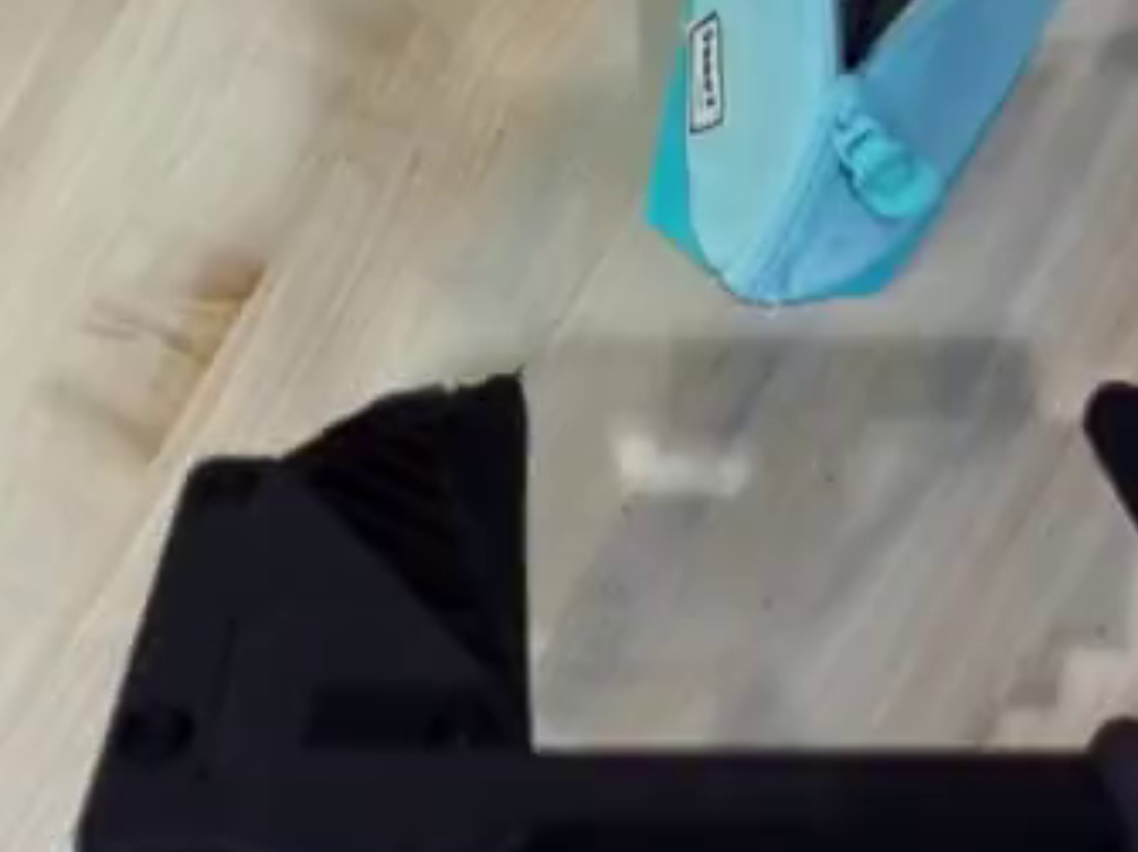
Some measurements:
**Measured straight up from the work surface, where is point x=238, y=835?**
0.316 m.

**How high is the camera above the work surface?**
0.385 m.

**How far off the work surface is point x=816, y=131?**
0.089 m.

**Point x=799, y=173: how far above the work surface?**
0.081 m.

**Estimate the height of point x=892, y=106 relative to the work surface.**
0.086 m.

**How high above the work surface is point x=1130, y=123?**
0.000 m.

